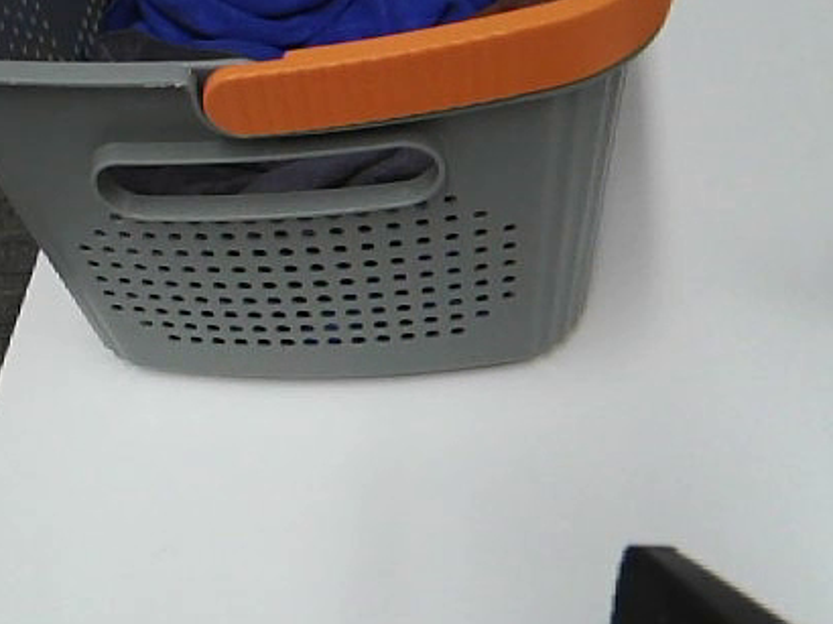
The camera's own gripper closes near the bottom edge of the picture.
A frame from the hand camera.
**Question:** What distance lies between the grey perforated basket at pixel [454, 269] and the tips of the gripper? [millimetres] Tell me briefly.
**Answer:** 281 mm from the fingertips.

